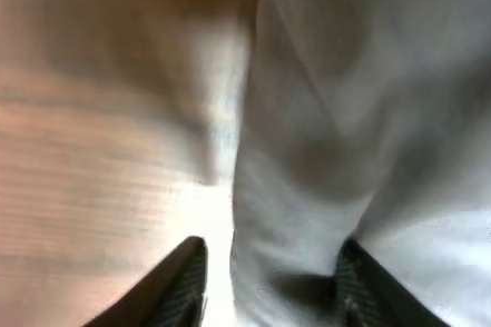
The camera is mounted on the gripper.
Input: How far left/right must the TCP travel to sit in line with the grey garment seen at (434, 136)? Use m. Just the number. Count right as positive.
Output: 0.046
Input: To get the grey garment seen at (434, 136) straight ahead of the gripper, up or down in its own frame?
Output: up
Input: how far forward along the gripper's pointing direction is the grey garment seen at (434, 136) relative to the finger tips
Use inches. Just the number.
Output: 0.8
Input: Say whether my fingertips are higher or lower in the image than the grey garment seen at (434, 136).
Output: lower
